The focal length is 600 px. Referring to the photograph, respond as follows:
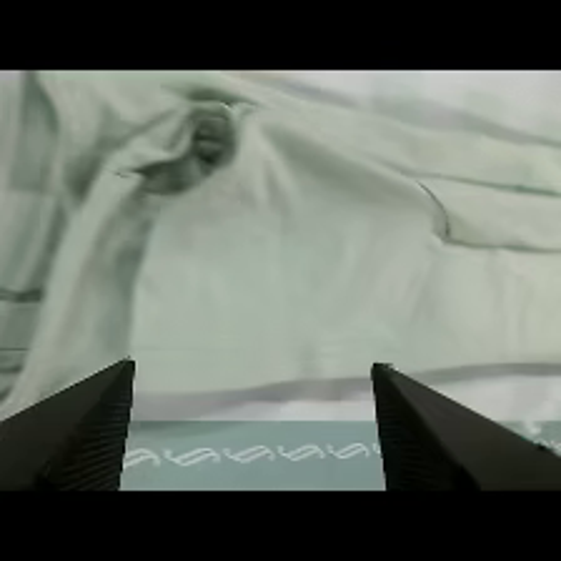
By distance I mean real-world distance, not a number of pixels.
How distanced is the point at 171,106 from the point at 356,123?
0.405 feet

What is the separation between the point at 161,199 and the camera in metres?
0.32

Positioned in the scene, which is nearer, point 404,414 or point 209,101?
point 404,414

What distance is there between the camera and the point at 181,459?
1.084ft

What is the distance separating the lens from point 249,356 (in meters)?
0.35

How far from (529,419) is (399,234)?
191 mm

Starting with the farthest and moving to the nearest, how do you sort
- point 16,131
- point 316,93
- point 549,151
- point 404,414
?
point 549,151
point 316,93
point 16,131
point 404,414

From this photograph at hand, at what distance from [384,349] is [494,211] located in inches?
5.50

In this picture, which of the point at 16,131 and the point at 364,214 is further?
the point at 364,214

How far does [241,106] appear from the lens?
340mm

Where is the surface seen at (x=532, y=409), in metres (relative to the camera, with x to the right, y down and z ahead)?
(0.210, 0.093, 0.465)

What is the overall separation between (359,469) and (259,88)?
0.802 feet

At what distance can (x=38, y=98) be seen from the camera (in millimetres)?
293

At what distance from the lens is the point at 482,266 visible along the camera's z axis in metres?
0.44

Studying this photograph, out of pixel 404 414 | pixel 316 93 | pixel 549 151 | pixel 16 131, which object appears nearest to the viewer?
pixel 404 414

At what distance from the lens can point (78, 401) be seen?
99 millimetres

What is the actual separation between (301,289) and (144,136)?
12.8cm

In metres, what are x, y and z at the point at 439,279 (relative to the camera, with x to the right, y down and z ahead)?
(0.124, -0.008, 0.418)

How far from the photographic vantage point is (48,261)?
297 millimetres

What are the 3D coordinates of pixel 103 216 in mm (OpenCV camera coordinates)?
(-80, -38, 307)

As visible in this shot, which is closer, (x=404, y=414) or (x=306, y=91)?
(x=404, y=414)

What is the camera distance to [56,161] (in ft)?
0.97

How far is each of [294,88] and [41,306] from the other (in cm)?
19.2
